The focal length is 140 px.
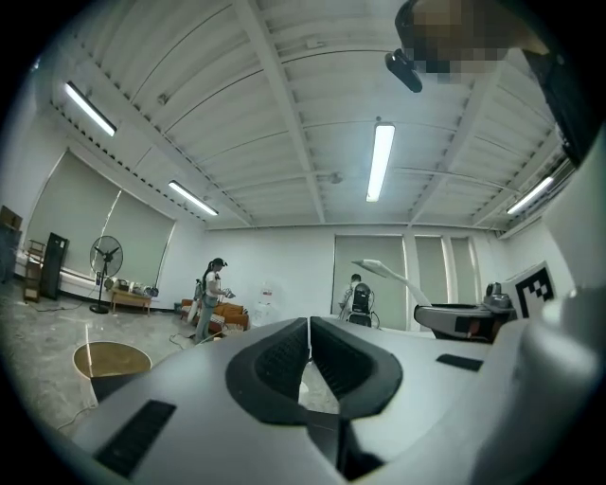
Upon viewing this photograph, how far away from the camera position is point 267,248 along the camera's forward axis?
10.754ft

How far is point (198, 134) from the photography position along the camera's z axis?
1308mm

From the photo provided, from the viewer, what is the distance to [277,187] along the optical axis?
230.1 cm

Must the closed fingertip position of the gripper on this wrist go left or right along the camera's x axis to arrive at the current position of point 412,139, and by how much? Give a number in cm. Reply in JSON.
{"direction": "right", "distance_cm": 120.3}

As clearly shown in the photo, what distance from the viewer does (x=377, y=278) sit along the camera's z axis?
8.600 ft

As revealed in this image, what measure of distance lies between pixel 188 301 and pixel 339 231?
13.137 ft

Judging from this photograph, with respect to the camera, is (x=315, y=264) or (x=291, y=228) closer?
(x=315, y=264)

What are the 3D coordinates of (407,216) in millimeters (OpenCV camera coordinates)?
(2107, -583, 2568)

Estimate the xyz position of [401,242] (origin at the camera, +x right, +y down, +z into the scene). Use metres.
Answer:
(2.036, -0.035, 2.731)

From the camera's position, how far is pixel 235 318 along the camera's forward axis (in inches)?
100.33

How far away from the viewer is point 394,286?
250.2 cm

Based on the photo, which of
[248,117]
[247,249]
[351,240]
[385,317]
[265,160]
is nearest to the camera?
[248,117]

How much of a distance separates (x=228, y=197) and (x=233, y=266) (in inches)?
66.04

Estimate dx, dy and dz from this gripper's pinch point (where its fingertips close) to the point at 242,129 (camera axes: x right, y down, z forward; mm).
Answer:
(-740, -1402, 1215)

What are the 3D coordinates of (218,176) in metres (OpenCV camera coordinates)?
(-1.500, -1.169, 2.102)

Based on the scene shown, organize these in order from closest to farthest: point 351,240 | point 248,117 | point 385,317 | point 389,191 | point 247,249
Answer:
point 248,117 < point 389,191 < point 385,317 < point 351,240 < point 247,249

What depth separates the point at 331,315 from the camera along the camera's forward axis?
2542mm

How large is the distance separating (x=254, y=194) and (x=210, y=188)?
0.82m

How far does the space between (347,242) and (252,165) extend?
7.558 ft

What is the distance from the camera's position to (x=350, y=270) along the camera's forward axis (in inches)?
109.79

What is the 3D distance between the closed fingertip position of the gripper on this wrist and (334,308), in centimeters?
281.7

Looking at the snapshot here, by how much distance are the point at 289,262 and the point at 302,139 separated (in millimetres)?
2323

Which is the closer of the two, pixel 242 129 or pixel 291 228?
pixel 242 129

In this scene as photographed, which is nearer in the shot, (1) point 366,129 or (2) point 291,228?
(1) point 366,129

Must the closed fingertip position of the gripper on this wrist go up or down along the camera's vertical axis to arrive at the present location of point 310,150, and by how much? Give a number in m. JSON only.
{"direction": "up", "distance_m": 1.231}

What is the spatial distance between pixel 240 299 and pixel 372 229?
3.35 metres

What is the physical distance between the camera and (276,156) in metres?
1.73
